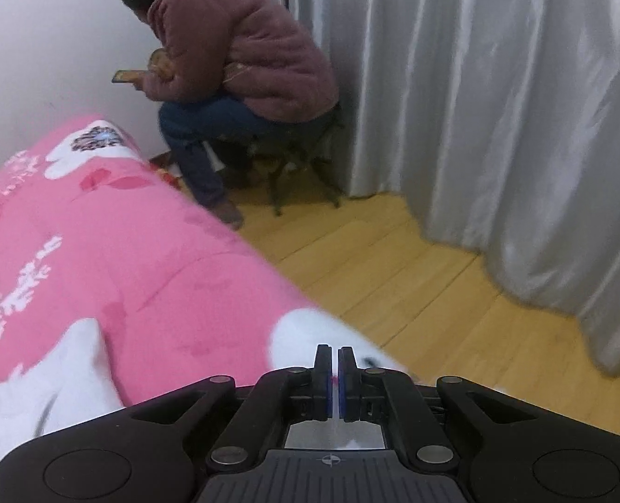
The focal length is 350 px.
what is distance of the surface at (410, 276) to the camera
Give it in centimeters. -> In camera coordinates, the surface at (410, 276) has a depth of 94.4 cm.
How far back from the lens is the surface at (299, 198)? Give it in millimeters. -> Along the camera's viewing axis, the surface at (299, 198) is 1225 mm out.
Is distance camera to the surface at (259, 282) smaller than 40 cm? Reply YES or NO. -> YES
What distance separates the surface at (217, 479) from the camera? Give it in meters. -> From the lens, the surface at (217, 479) is about 0.051 m away.
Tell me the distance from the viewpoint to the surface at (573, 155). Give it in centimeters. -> The z-distance from the camera to the surface at (573, 155) is 58.3 cm.
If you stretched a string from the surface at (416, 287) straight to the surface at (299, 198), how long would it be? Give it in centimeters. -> The distance separating the surface at (416, 287) and the surface at (299, 198) is roughly 53.3 cm.
